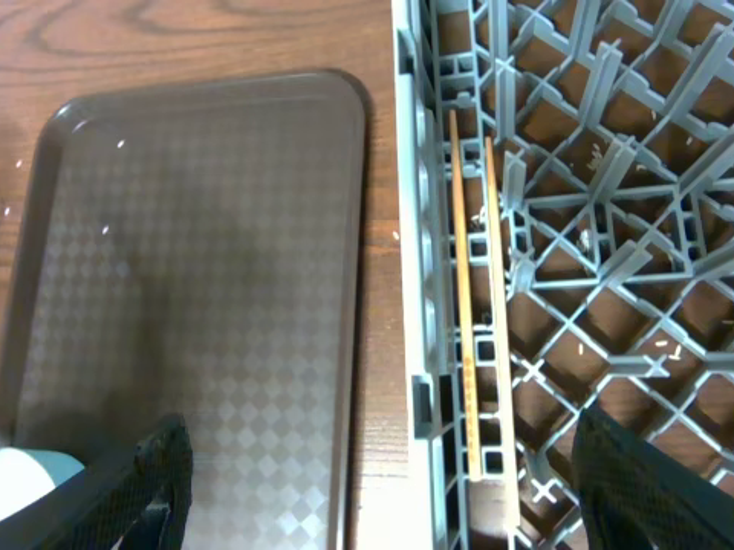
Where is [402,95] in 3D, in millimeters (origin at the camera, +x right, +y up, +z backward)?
(20, 96, -264)

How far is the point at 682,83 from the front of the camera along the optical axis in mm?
278

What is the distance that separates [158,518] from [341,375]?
26.6cm

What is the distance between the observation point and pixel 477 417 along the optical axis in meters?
0.30

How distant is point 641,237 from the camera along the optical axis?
0.979 feet

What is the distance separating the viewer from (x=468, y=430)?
29.9cm

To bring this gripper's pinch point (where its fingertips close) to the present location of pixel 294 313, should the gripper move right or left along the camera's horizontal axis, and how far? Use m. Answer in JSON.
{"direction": "left", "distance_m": 0.056}

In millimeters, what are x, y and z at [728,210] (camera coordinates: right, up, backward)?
(214, 38, -283)

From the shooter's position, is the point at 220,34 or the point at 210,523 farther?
the point at 220,34

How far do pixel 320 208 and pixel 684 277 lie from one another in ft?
0.81

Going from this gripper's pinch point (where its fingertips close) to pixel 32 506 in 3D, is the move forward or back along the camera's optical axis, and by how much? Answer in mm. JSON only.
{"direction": "back", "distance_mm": 36}

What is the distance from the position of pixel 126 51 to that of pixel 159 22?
4.1 centimetres

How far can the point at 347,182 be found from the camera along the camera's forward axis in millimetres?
372

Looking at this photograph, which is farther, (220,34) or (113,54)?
(113,54)

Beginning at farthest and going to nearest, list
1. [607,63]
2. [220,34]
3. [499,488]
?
[220,34]
[499,488]
[607,63]

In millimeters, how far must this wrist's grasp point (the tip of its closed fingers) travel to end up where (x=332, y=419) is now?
257

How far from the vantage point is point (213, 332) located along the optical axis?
0.38 meters

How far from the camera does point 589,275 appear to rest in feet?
1.00

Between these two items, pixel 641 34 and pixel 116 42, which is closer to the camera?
pixel 641 34

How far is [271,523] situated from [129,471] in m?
0.31

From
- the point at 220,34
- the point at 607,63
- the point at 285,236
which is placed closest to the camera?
the point at 607,63

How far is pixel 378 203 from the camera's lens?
0.36 m

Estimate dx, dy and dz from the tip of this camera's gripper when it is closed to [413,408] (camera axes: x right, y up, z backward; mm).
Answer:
(19, -28, -137)

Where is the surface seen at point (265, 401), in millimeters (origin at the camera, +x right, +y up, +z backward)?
(-72, -90, -358)

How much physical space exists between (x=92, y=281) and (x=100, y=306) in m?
0.02

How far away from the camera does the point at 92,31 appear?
1.556 feet

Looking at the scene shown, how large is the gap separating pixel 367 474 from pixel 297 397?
7.1 cm
